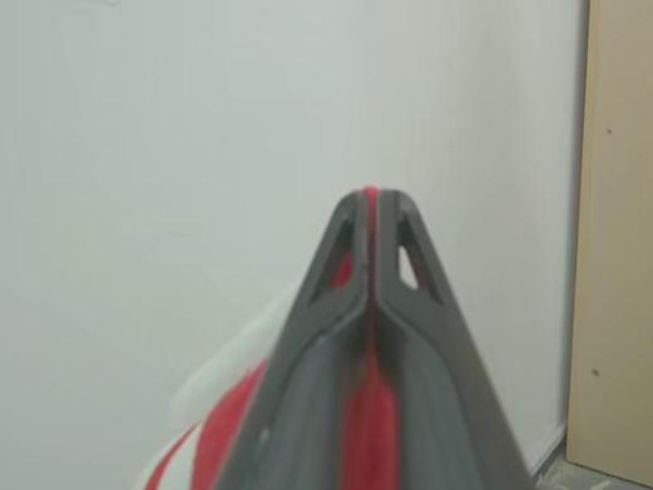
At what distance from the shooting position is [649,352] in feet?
3.138

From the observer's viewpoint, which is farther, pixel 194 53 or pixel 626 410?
pixel 626 410

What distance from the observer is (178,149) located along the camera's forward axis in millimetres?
495

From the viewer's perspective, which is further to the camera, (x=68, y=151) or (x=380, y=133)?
(x=380, y=133)

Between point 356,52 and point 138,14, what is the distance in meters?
0.237

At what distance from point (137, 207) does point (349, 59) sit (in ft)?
0.867

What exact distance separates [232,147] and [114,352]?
19.3 cm

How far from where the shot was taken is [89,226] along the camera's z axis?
17.97 inches

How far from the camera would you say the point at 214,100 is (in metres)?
0.510

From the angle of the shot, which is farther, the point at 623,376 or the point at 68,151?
the point at 623,376

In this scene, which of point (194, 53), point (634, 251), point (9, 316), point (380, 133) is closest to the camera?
point (9, 316)

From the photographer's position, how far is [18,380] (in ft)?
1.435

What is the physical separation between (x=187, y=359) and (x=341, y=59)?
0.320 meters

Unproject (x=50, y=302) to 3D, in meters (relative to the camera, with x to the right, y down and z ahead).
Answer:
(-0.197, 0.041, 0.446)

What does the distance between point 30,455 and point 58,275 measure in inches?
5.12

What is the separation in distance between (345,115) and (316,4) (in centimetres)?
11.5

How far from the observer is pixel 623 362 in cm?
98.5

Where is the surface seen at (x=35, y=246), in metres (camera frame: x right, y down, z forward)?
(-0.202, 0.000, 0.431)

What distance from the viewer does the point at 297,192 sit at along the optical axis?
57.5 cm

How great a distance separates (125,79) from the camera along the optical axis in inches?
17.83

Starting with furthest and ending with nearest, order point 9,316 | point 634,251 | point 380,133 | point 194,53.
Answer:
point 634,251
point 380,133
point 194,53
point 9,316

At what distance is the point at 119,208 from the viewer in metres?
0.470

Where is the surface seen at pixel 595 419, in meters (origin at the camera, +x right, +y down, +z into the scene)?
(0.465, 0.301, 1.036)
